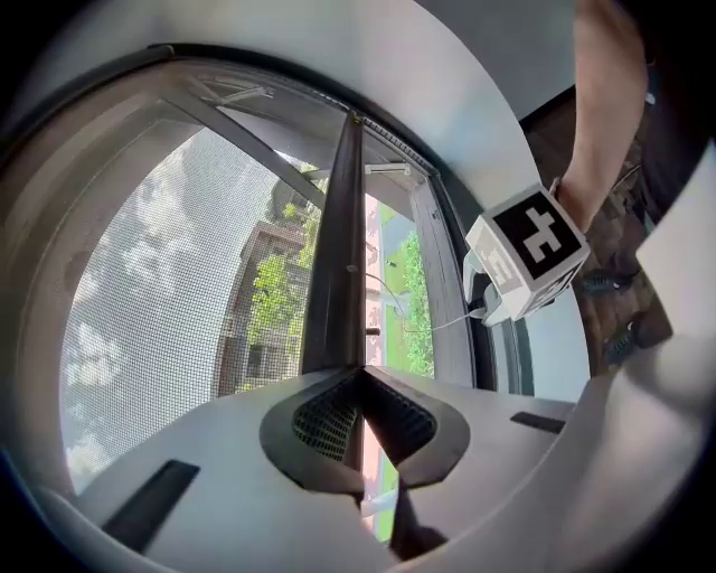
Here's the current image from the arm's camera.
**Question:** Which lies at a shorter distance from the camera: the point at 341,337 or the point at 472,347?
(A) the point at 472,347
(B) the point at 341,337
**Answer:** (B) the point at 341,337

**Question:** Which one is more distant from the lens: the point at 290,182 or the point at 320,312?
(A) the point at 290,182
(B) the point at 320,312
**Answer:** (A) the point at 290,182

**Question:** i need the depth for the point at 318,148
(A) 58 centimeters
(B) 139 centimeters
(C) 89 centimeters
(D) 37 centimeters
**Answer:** (D) 37 centimeters

